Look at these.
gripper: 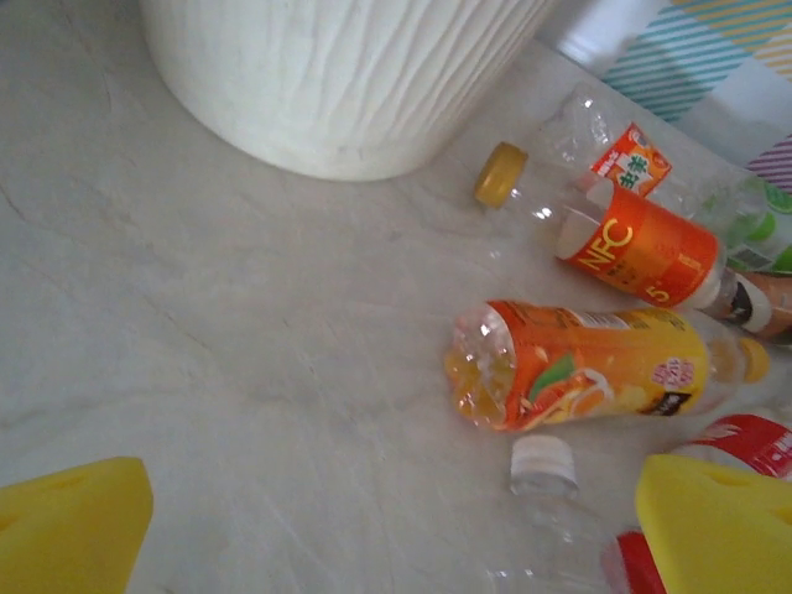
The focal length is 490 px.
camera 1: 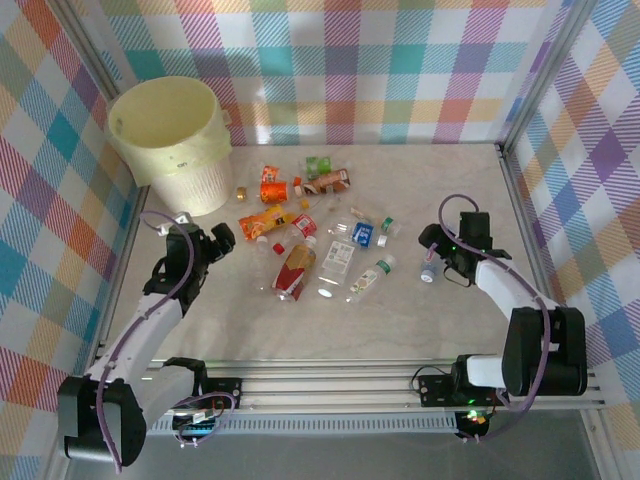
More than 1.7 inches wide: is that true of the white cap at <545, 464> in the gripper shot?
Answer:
nope
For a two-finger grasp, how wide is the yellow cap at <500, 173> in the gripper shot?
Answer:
The real-world width of the yellow cap at <500, 173> in the gripper shot is close to 0.8 inches.
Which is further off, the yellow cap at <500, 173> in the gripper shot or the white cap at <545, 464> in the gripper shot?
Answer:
From the camera's viewpoint, the farther of the yellow cap at <500, 173> in the gripper shot and the white cap at <545, 464> in the gripper shot is the yellow cap.
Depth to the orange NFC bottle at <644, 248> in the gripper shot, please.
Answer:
From the lens, the orange NFC bottle at <644, 248> in the gripper shot is about 11.5 inches away.
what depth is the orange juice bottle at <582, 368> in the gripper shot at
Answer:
The orange juice bottle at <582, 368> in the gripper shot lies at roughly 8.9 inches from the camera.
